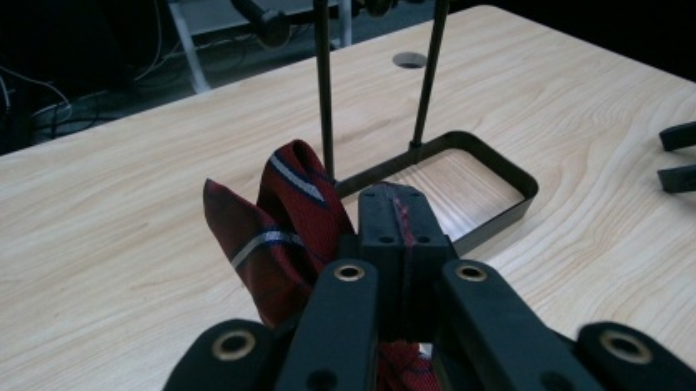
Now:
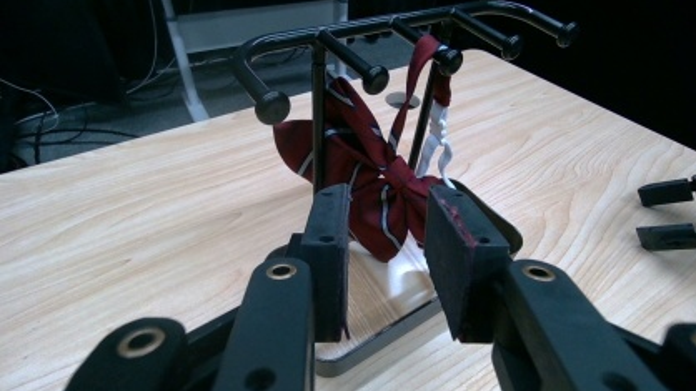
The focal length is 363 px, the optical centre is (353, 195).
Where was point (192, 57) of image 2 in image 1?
[196, 39]
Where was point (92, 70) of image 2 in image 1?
[99, 58]
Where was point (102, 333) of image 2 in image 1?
[126, 291]
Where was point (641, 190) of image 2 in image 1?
[663, 134]
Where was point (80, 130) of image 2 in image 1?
[93, 119]
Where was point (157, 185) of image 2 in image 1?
[169, 153]
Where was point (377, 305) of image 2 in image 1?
hidden
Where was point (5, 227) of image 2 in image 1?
[28, 198]
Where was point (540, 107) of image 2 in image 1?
[554, 59]
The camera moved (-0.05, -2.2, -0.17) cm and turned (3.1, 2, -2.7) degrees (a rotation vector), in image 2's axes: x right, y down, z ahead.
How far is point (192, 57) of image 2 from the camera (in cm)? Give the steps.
Match in image 1: (196, 39)
Lens distortion: small
Without the rotation = (196, 39) rotated by (-3.1, -2, 2.7) degrees = (191, 52)
Disparity in y = 52 - 57 = -5 px, too small to triangulate
Estimated depth ≈ 185.8 cm
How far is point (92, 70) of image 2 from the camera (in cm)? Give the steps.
Match in image 1: (99, 58)
Lens distortion: small
Without the rotation = (99, 58) rotated by (-3.1, -2, 2.7) degrees = (91, 65)
Disparity in y = 65 - 70 = -5 px, too small to triangulate
Estimated depth ≈ 131.9 cm
